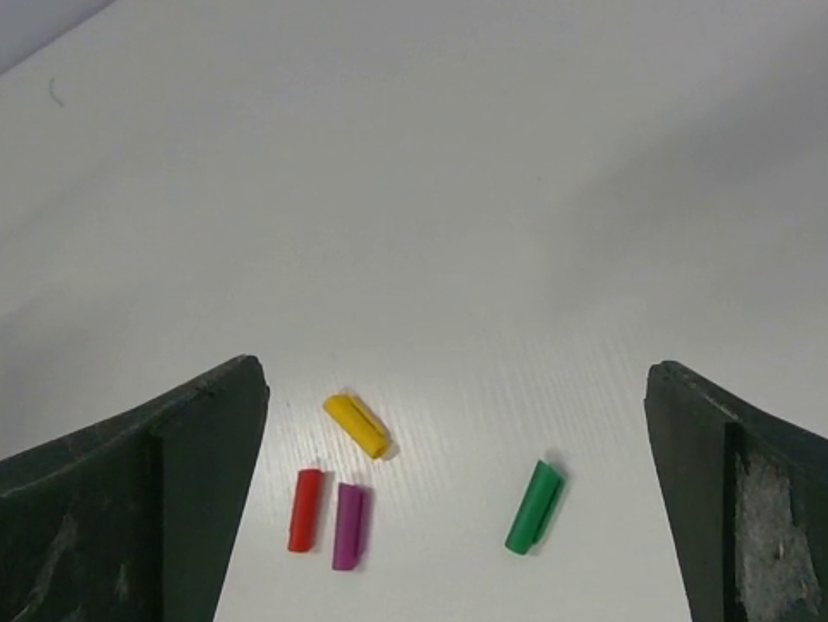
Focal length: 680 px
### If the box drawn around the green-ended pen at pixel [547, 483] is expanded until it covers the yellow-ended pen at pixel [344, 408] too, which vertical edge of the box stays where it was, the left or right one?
right

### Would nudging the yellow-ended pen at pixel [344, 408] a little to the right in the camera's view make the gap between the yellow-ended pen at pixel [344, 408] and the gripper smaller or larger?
smaller

